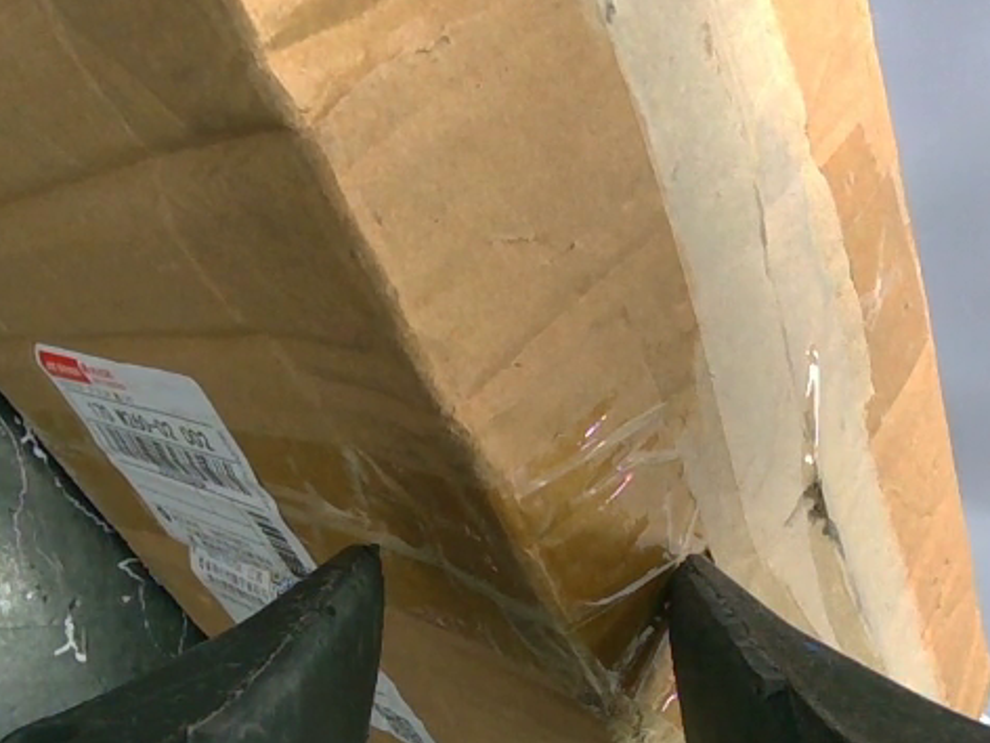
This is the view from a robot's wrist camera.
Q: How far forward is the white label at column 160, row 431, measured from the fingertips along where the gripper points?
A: Approx. 3.8 cm
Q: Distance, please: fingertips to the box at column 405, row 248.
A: Approx. 6.6 cm
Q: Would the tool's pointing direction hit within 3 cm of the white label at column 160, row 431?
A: No
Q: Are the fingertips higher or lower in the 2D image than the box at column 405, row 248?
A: Lower
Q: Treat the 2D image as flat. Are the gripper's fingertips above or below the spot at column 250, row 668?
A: Above
